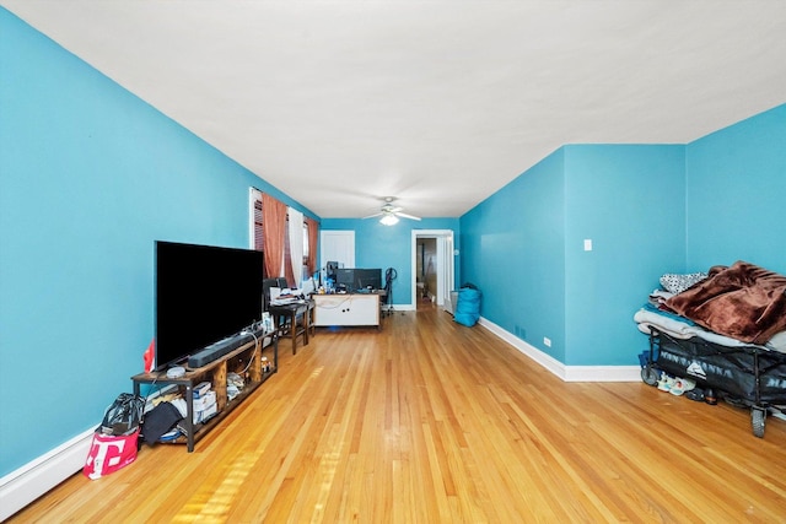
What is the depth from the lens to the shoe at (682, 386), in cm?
256.1
